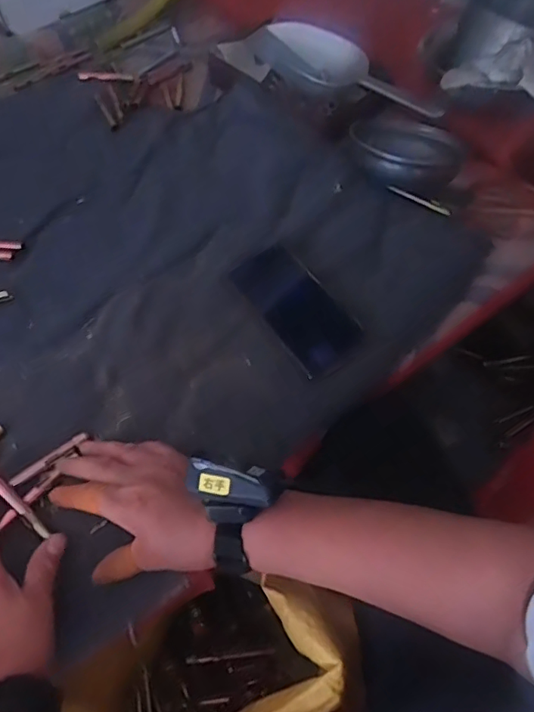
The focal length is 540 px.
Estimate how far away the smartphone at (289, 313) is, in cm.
56.5
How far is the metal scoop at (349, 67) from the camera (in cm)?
76.6
